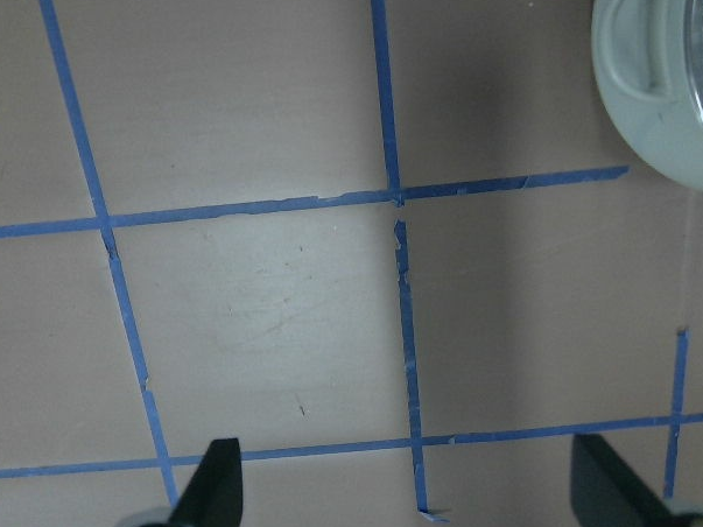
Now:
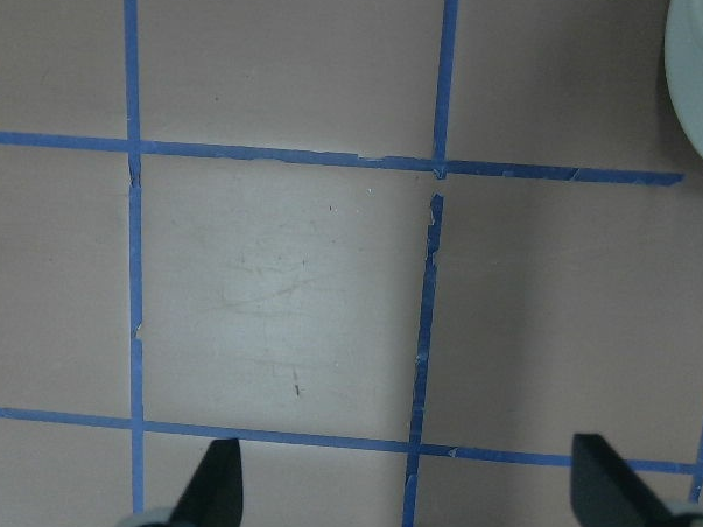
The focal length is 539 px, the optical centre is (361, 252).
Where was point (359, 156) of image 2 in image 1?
[319, 198]
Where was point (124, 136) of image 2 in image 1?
[92, 215]
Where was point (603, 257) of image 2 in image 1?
[562, 252]
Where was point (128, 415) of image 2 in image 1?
[154, 455]
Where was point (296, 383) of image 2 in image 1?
[300, 404]
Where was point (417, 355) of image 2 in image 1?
[406, 363]
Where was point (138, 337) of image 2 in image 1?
[148, 389]
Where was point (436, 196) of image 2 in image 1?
[398, 222]
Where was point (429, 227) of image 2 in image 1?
[397, 252]
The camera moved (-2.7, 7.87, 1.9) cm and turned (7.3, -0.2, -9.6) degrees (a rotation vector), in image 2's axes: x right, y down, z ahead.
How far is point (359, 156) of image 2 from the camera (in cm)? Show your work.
Same point in image 1: (319, 198)
Lens distortion: small
Corrected for the turn = (319, 198) rotated by (-7.3, 0.2, 9.6) degrees = (325, 260)
Shift in y = 260 - 156 = 104 px
Pixels from centre = 260 - 252 = 8 px
Depth = (focal length * move down - pixels from centre * move ahead) / shift = (539 * 7.87 - 8 * 1.9) / 104 = (4241.93 - 15.2) / 104 = 4226.73 / 104 = 40.6 cm
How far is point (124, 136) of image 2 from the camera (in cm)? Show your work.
Same point in image 1: (92, 215)
Lens distortion: small
Corrected for the turn = (92, 215) rotated by (-7.3, 0.2, 9.6) degrees = (100, 240)
Shift in y = 240 - 136 = 104 px
Pixels from centre = 240 - 252 = -12 px
Depth = (focal length * move down - pixels from centre * move ahead) / shift = (539 * 7.87 - (-12) * 1.9) / 104 = (4241.93 - (-22.8)) / 104 = 4264.73 / 104 = 41.0 cm
